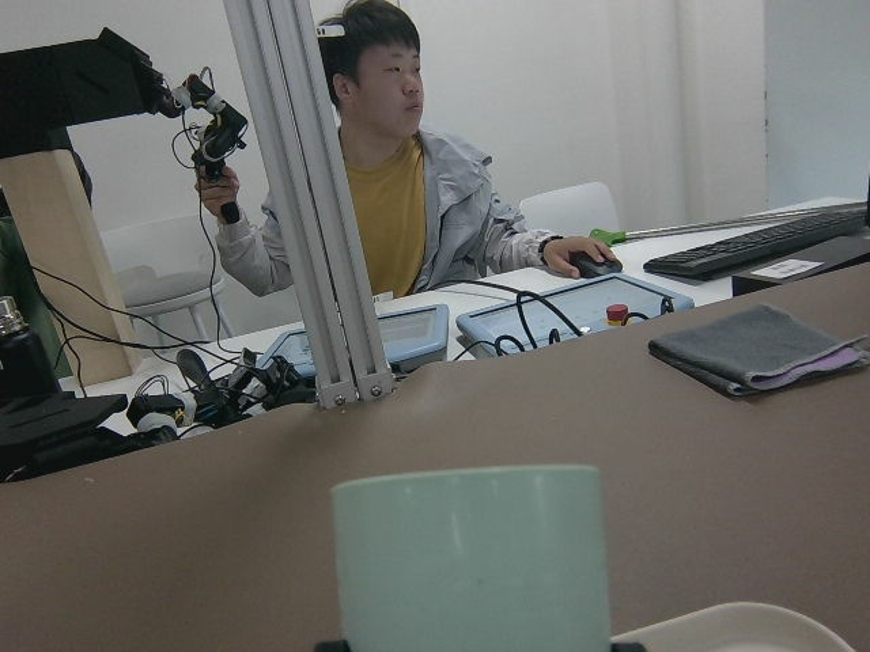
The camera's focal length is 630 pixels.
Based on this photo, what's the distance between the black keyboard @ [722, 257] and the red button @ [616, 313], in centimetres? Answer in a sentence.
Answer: The straight-line distance between the black keyboard @ [722, 257] and the red button @ [616, 313] is 35.0 centimetres.
